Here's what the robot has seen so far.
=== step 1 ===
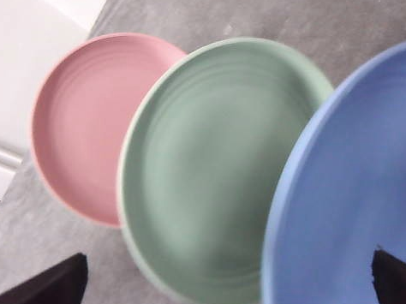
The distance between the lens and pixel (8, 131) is 146.6 centimetres.
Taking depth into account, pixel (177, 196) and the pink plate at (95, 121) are 17.9 centimetres apart.
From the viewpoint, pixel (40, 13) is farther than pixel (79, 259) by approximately 133.4 centimetres.
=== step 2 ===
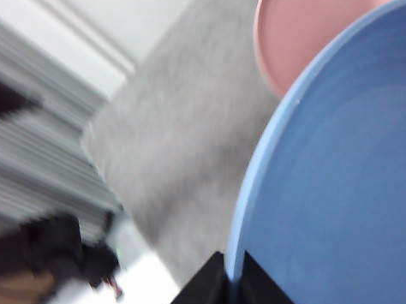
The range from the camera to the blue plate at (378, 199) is 14.2 centimetres.
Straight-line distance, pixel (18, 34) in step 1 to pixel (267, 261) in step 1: 150.2 centimetres.
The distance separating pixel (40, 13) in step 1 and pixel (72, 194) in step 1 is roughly 126.2 centimetres.
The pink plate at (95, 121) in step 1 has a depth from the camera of 41.7 centimetres.
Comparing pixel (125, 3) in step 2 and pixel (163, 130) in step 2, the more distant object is pixel (125, 3) in step 2.
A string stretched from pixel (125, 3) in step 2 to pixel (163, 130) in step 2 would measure 96.5 centimetres.
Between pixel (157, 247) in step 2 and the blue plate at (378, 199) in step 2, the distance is 48.8 centimetres.
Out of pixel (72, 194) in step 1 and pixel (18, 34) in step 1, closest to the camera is pixel (72, 194) in step 1.
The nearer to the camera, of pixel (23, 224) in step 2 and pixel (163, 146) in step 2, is pixel (23, 224) in step 2.
